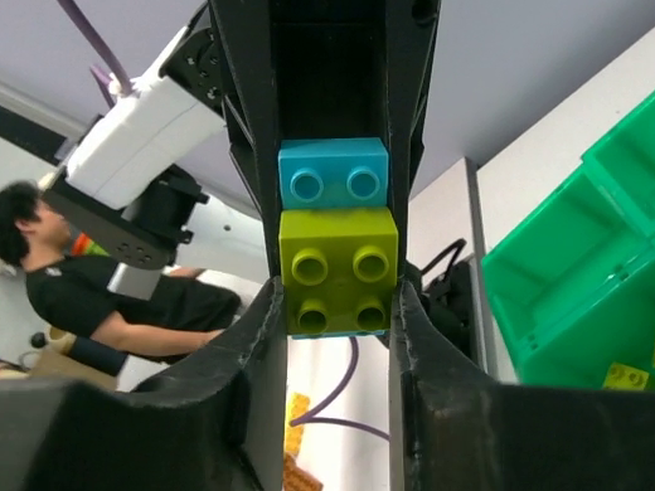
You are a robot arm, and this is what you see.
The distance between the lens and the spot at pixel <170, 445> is 6.0 cm.
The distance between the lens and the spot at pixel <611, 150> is 40.9 cm.
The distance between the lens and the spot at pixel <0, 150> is 271.2 cm.
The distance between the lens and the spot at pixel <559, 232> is 46.1 cm.
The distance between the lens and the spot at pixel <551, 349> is 38.3 cm.
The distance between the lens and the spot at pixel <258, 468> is 10.3 cm.
